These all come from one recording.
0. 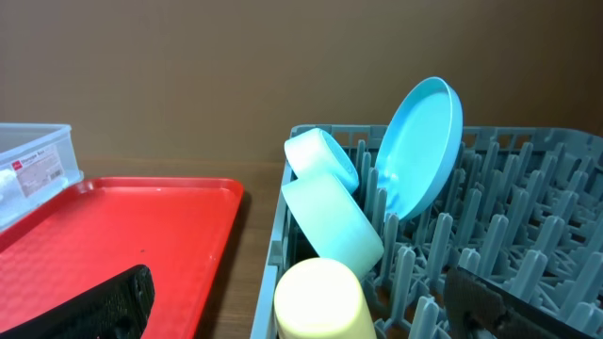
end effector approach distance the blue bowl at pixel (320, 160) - 0.258 m
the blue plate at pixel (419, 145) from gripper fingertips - 0.366 m
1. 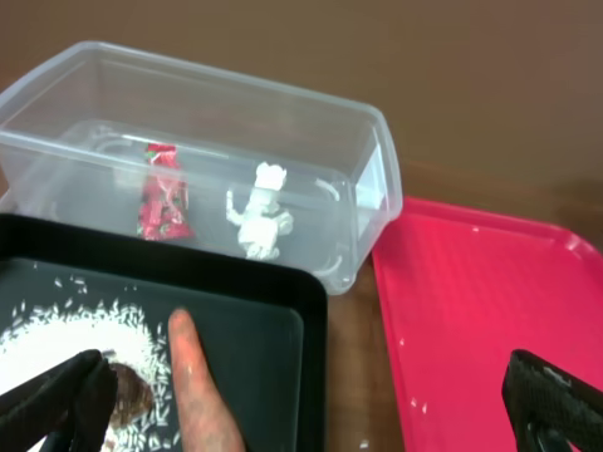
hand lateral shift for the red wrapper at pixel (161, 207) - Left by 0.114 m
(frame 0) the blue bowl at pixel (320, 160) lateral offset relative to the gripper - Right by 0.024 m
